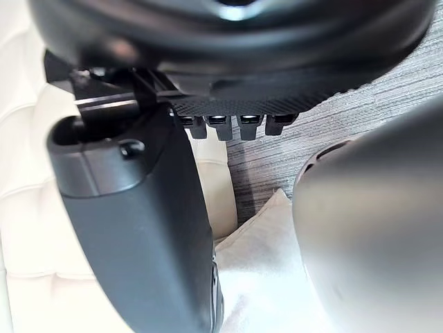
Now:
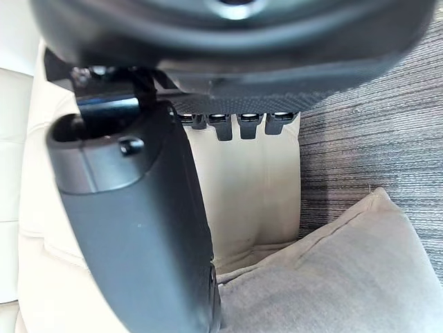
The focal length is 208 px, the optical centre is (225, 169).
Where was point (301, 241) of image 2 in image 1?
[232, 231]
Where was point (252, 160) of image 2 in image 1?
hidden
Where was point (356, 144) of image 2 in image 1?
[263, 162]
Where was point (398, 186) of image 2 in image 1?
[288, 186]
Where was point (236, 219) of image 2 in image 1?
hidden
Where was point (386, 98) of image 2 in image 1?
hidden
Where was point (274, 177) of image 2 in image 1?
[214, 197]
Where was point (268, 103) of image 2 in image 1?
on the gripper
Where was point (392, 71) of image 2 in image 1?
hidden
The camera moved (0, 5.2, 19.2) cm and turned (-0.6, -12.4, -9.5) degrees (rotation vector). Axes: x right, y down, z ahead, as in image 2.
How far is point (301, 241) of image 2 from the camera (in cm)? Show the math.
Match in image 1: (232, 231)
Lens distortion: small
With the camera's turn undone = (232, 231) rotated by (0.6, 12.4, 9.5) degrees = (267, 234)
Shift in x = 267 − 301 = -34 px
Pixels from centre = 267 − 225 = 42 px
Depth = (focal length × move right − pixels from centre × move ahead) ÷ shift = (208 × 0 − 42 × 19.2) ÷ (-34) = (0 − 806.4) ÷ (-34) = -806.4 ÷ (-34) = 23.7 cm
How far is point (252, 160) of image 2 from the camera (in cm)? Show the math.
Match in image 1: hidden, so can't triangulate
Depth ≈ 25.5 cm
